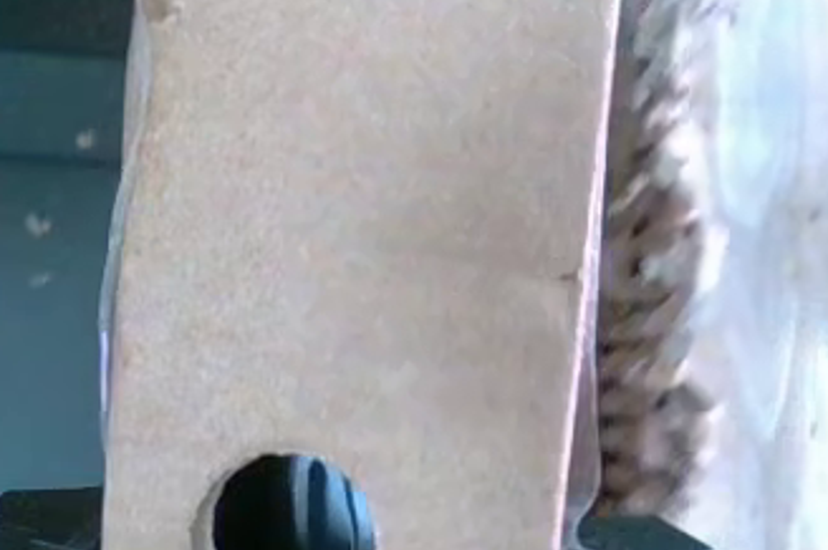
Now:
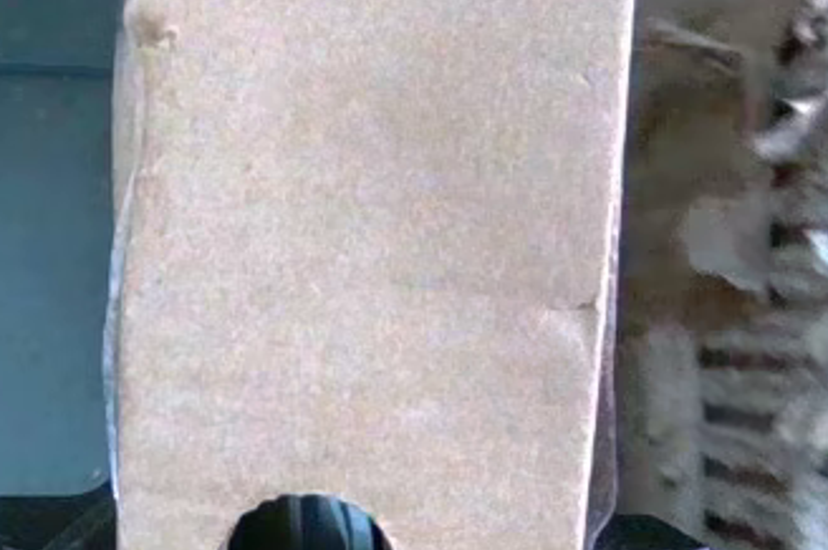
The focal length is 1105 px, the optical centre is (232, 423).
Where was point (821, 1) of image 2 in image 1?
[652, 129]
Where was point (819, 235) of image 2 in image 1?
[654, 265]
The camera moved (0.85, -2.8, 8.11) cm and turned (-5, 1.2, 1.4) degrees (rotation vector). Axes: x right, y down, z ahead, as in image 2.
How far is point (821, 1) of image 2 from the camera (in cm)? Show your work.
Match in image 1: (652, 129)
Lens distortion: small
Corrected for the turn = (652, 129) rotated by (5, -1.2, -1.4) degrees = (628, 16)
Disparity in x = 628 - 821 = -193 px
Pixels from centre = 628 - 232 = 396 px
Depth = (focal length · move right - pixels from centre · move ahead) / disparity = (1105 · 0.85 - 396 · 8.11) / (-193) = (939.25 - 3211.56) / (-193) = -2272.31 / (-193) = 11.8 cm
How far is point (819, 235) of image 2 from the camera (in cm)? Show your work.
Match in image 1: (654, 265)
Lens distortion: small
Corrected for the turn = (654, 265) rotated by (5, -1.2, -1.4) degrees = (629, 157)
Disparity in x = 629 - 819 = -190 px
Pixels from centre = 629 - 232 = 397 px
Depth = (focal length · move right - pixels from centre · move ahead) / disparity = (1105 · 0.85 - 397 · 8.11) / (-190) = (939.25 - 3219.67) / (-190) = -2280.42 / (-190) = 12.0 cm
